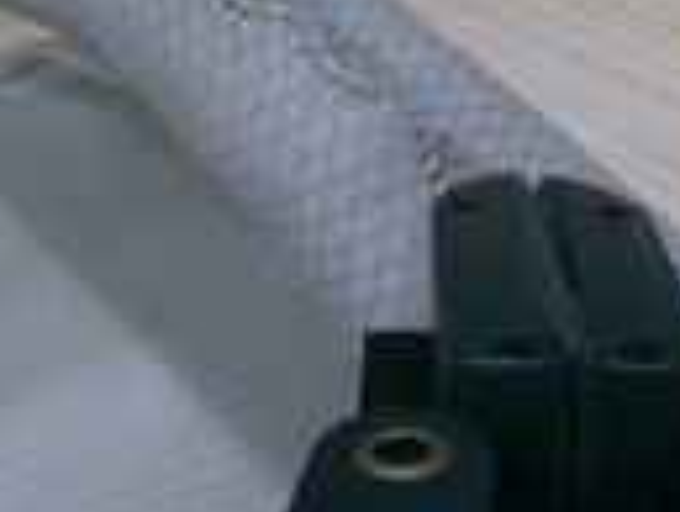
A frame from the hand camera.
Point [65, 382] or point [44, 71], farther from camera?
point [44, 71]
am i right that point [371, 176] is further from camera than point [234, 234]
(yes/no)
no
How far away does point [118, 314] sit from the point where this was shot? A rough figure will do.
16 cm
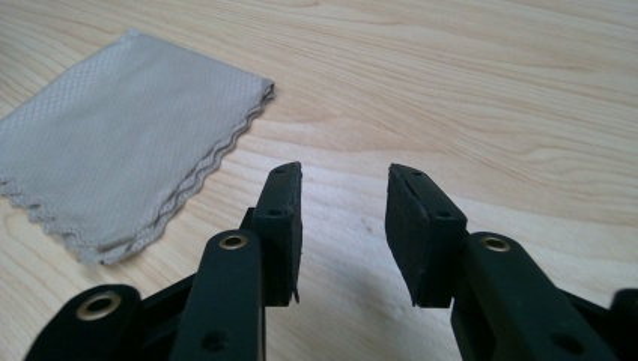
Point [325, 313] or point [277, 21], farther from camera?
point [277, 21]
am i right that point [184, 131] is further from camera than point [244, 233]
(yes/no)
yes
How far away does point [54, 227] sit from the point where this was shot? A rough figure will do.
15 cm
